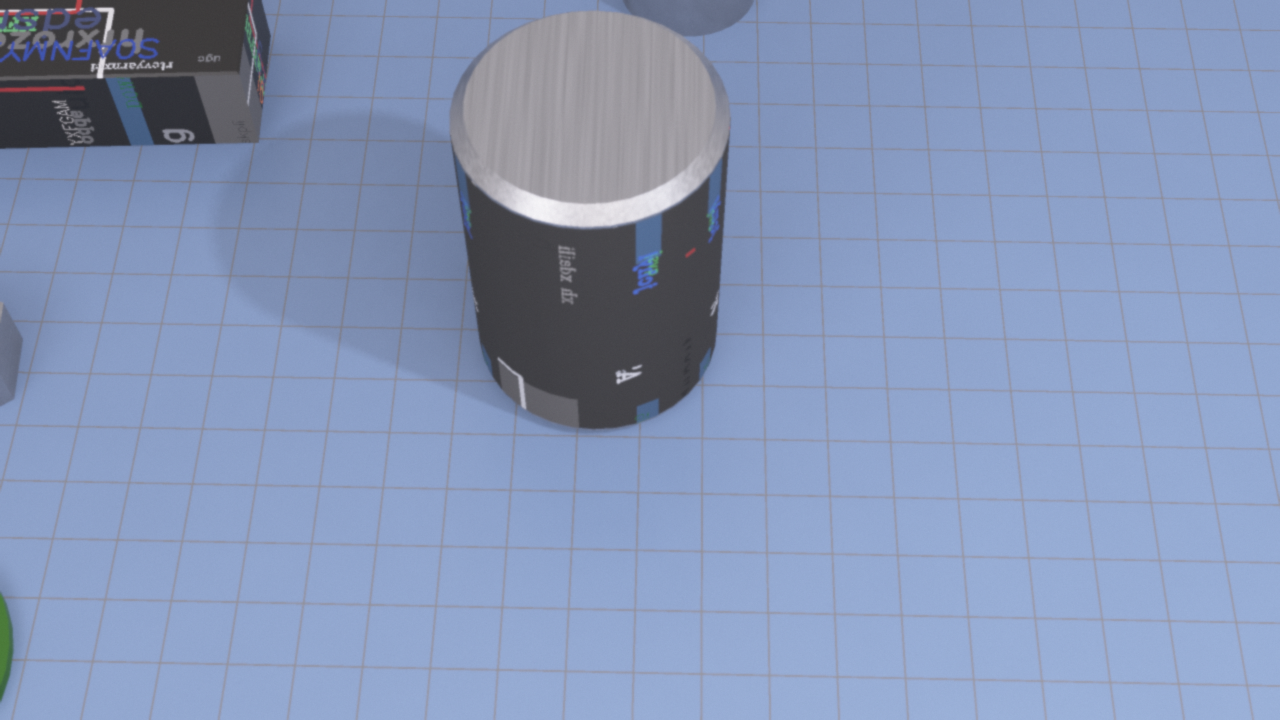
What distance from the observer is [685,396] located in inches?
20.91

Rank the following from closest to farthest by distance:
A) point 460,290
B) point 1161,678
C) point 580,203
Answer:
1. point 580,203
2. point 1161,678
3. point 460,290

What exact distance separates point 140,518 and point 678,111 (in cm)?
20.2

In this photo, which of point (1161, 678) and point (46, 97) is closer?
point (1161, 678)

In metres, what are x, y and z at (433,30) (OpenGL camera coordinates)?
(-0.073, 0.117, -0.618)

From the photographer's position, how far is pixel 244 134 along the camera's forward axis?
58.6 cm

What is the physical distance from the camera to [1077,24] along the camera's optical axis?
619 mm

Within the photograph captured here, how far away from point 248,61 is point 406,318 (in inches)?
4.11

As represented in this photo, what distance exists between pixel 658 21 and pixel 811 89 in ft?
0.20

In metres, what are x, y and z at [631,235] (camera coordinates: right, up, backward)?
(-0.002, 0.032, -0.445)

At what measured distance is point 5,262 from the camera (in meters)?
0.56

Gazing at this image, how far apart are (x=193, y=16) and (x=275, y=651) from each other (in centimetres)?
21.6

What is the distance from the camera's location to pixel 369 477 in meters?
0.52

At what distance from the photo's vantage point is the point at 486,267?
478 mm

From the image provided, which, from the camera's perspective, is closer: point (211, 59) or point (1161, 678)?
point (1161, 678)

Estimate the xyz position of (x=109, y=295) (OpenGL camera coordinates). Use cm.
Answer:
(-16.9, 2.1, -55.7)

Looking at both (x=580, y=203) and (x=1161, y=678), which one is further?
(x=1161, y=678)

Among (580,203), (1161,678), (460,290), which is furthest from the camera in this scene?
(460,290)

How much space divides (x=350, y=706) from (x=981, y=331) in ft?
0.74

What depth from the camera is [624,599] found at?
50.0 centimetres

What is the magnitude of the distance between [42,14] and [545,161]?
0.735ft

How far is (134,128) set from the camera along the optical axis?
58.2 centimetres

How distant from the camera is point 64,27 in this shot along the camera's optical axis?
57.1cm
